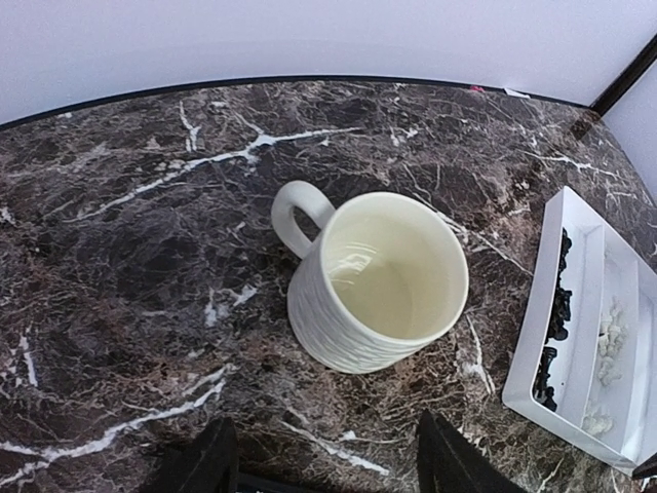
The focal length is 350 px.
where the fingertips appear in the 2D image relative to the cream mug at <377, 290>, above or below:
below
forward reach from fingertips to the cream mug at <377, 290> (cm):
16.1
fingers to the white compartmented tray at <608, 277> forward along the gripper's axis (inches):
9.3
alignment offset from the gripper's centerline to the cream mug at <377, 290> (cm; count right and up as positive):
(3.9, -4.6)
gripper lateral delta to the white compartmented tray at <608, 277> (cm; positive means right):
36.0
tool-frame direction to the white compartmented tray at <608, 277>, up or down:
down
